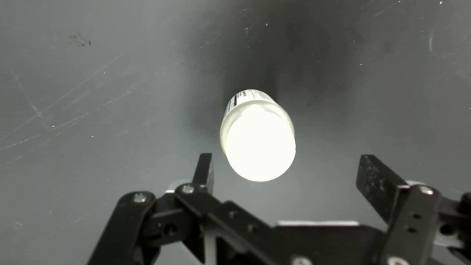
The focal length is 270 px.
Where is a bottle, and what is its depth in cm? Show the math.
Position in the image: (259, 145)
Edge pixels: (220, 139), (294, 131)
Size in the image = sqrt((294 - 220)^2 + (139 - 131)^2) = 74 px
Real size ≈ 4.7 cm
Depth = focal length * real size / size in the image = 270 * 4.7 / 74 = 17.1 cm
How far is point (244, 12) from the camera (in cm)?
23.6
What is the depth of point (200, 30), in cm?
24.0
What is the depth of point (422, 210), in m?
0.097
